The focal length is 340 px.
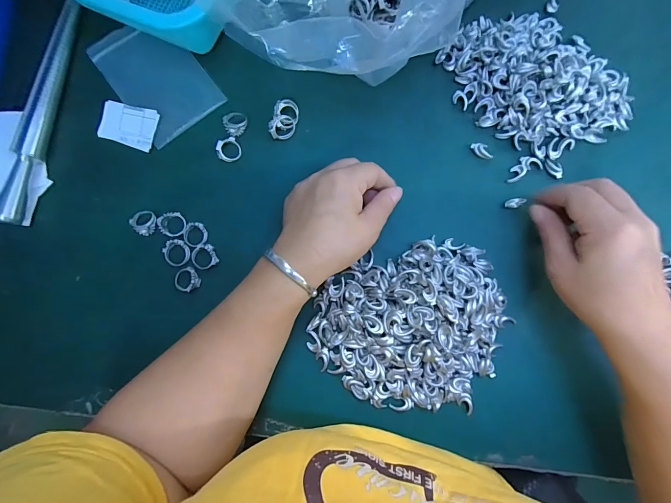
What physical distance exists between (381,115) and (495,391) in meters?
0.27

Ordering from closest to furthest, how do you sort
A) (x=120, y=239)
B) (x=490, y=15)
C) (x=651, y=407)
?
(x=651, y=407) < (x=120, y=239) < (x=490, y=15)

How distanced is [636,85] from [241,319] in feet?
1.34

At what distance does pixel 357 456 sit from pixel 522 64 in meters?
0.34

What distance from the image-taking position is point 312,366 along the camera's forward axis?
298 mm

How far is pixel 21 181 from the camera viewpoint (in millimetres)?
302

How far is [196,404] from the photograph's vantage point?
22.8 centimetres

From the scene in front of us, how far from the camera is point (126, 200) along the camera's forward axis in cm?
31.0

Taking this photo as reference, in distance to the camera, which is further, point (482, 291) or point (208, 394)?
point (482, 291)

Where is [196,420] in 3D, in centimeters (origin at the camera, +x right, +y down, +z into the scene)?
(-9.2, 11.2, 22.5)

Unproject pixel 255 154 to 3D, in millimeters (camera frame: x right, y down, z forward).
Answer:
(-74, -90, 317)

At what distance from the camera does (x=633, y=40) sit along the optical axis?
1.086 ft

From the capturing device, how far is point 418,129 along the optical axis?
323 mm

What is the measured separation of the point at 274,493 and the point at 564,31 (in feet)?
1.45

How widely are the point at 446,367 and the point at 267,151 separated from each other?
0.24m

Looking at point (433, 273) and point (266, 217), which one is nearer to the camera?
point (433, 273)

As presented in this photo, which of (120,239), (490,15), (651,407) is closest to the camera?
(651,407)

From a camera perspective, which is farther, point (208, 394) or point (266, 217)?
point (266, 217)

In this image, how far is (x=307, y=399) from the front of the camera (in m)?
0.30

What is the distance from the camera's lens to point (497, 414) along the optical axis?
0.951 feet

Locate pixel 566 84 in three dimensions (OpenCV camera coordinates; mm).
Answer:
(202, -146, 298)

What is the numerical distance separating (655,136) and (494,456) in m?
0.33

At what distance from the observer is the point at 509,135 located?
1.037 feet
